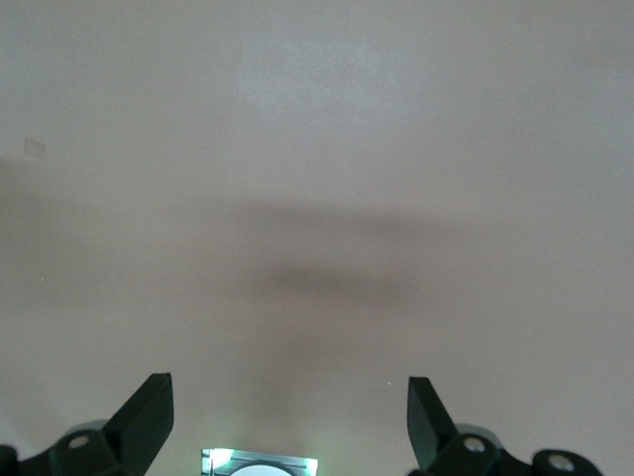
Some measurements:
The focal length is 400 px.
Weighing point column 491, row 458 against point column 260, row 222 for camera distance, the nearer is point column 491, row 458.
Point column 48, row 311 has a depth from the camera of 62 cm.
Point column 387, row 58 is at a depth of 51 cm.
